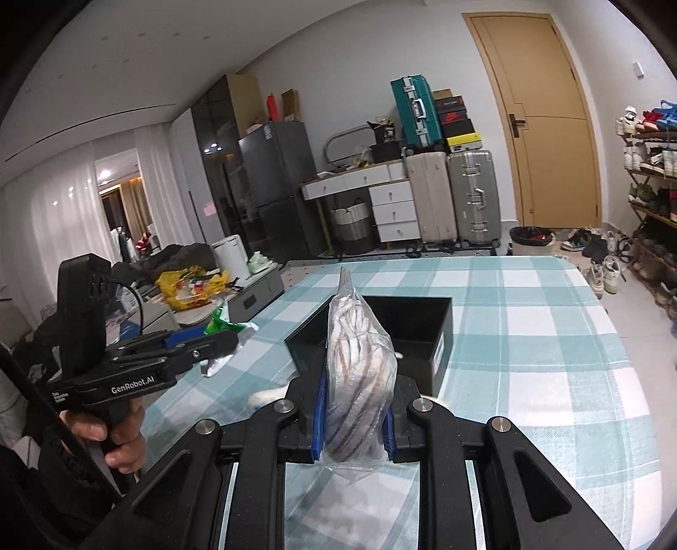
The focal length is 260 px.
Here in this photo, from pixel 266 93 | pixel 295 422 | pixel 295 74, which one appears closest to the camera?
pixel 295 422

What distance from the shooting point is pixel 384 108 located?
1946 mm

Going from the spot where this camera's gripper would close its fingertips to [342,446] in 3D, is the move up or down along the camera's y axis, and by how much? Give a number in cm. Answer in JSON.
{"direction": "down", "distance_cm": 1.9}

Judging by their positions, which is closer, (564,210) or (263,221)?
(564,210)

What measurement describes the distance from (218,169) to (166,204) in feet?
3.342

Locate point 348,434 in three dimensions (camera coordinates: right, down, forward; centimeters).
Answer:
(-0.1, 4.9, 8.1)

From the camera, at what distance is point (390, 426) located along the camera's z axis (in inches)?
2.86

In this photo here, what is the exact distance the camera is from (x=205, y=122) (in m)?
2.265

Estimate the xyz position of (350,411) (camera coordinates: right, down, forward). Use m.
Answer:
(0.000, 0.039, 0.081)

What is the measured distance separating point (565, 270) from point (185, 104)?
4.018 metres

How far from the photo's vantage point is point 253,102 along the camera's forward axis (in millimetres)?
2229

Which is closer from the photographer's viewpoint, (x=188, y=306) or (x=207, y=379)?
(x=207, y=379)

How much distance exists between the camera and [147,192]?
8.214ft

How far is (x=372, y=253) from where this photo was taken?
224.0 centimetres

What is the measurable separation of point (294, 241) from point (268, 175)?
0.727m

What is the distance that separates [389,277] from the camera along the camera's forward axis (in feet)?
1.961

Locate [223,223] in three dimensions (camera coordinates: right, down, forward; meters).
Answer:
(-1.644, -0.902, 2.980)

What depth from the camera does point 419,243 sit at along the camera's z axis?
2075 millimetres

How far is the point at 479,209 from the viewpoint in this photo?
5.429ft

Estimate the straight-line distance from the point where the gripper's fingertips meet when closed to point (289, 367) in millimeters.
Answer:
277

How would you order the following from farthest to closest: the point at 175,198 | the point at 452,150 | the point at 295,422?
the point at 175,198 > the point at 452,150 > the point at 295,422

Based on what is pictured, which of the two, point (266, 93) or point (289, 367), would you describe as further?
point (266, 93)

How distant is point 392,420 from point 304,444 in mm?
28

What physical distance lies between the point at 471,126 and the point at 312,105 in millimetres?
1633

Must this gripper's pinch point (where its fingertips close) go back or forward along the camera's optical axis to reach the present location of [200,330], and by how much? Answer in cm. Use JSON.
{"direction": "forward", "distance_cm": 9.3}

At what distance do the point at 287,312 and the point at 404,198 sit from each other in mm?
1658

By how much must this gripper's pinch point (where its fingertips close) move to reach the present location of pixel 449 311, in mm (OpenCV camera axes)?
(114, -15, 160)
